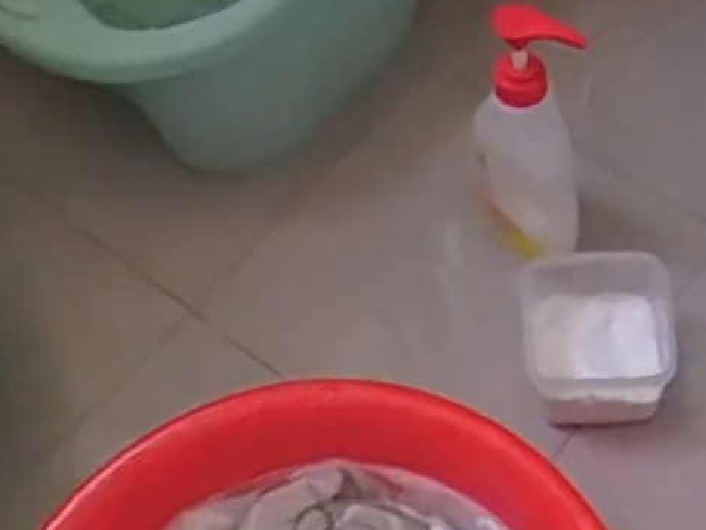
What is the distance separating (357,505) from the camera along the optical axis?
2.488ft

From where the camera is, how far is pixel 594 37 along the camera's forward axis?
92.2 cm

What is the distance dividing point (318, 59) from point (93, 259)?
24.3 centimetres

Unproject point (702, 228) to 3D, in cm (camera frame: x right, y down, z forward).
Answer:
(28.2, -2.9, 91.4)

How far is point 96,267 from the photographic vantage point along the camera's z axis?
3.093ft

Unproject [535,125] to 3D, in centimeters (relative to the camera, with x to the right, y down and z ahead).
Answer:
(12.8, -9.7, 80.0)

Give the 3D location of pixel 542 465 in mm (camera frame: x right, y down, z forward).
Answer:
(115, 121, 694)

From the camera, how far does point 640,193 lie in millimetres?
940

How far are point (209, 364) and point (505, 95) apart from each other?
320 millimetres

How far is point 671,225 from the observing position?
93.0 centimetres

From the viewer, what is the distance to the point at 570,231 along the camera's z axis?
842mm

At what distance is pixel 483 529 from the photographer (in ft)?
2.430

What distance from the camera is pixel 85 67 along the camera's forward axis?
2.717 ft

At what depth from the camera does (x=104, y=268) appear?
941mm
